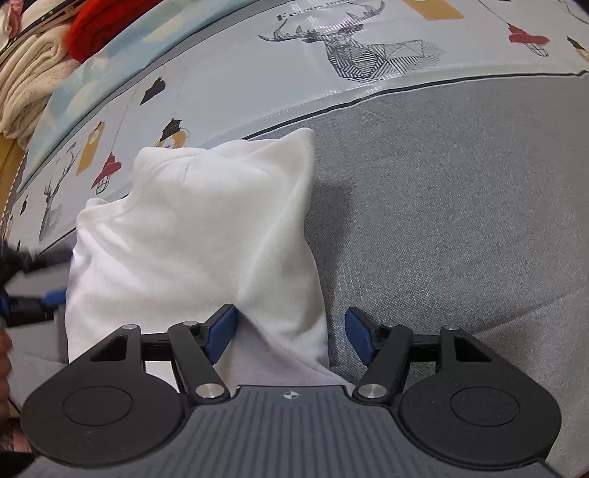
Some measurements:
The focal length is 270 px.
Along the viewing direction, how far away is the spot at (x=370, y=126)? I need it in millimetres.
The camera is 203 millimetres from the spot at (x=370, y=126).

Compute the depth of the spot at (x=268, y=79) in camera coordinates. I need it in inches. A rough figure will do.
The camera is 11 inches from the spot at (x=268, y=79).

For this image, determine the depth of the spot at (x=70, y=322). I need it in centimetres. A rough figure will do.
That's 18 centimetres.

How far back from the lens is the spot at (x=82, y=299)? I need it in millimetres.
Approximately 182 millimetres.

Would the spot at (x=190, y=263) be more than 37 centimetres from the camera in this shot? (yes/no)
no

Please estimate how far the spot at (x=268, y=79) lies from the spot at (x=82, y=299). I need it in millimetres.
Close to 289 millimetres.

